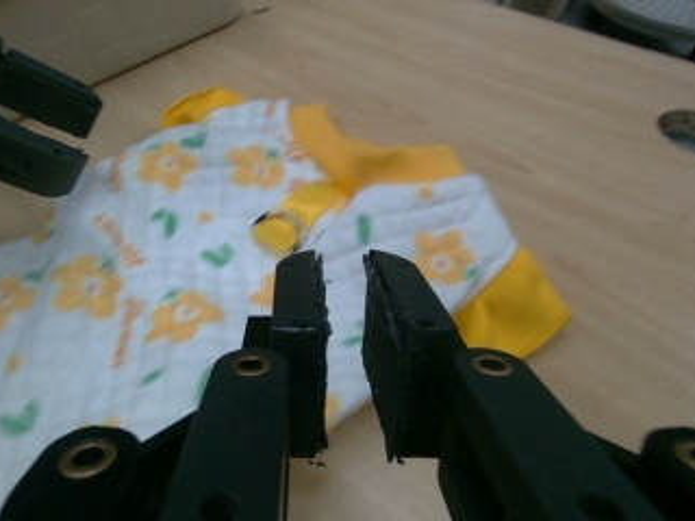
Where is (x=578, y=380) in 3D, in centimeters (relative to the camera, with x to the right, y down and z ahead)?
(9.1, 4.8, 19.6)

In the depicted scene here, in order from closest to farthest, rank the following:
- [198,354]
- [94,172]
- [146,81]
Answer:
1. [198,354]
2. [94,172]
3. [146,81]

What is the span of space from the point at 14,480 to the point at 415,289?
0.501 feet

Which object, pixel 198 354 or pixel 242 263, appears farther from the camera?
pixel 242 263

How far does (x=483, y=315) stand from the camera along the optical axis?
199 mm

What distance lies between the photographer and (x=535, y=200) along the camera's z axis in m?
0.261

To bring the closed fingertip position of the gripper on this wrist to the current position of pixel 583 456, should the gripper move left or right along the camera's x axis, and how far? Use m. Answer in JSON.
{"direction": "right", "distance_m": 0.029}

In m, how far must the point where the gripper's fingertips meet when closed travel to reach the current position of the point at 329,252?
0.096

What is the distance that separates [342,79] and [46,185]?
0.217 m

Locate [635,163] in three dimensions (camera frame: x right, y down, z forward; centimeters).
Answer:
(16.3, -5.5, 28.5)

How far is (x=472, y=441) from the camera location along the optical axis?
65 mm

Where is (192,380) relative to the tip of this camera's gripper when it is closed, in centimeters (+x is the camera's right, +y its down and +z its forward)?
(-5.3, 3.7, 5.2)

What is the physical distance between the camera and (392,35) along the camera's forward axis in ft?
1.232

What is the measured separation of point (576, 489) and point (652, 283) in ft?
0.700

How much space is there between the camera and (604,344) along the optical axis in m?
0.207

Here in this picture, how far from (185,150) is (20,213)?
95mm

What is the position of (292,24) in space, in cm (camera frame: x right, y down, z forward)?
(-4.6, -19.3, 38.1)

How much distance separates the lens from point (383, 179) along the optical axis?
22.2 centimetres

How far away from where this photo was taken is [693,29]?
54.58 inches

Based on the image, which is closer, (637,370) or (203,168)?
(637,370)

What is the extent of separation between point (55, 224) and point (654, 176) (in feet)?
1.041

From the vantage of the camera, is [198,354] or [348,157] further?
[348,157]

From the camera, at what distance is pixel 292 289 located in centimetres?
8.8

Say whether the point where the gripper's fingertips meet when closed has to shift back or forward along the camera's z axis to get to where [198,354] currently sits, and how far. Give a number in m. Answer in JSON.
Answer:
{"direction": "forward", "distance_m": 0.059}

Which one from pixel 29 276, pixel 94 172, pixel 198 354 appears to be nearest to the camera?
pixel 198 354

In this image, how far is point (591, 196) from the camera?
0.266 meters

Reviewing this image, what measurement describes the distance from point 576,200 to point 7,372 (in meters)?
0.278
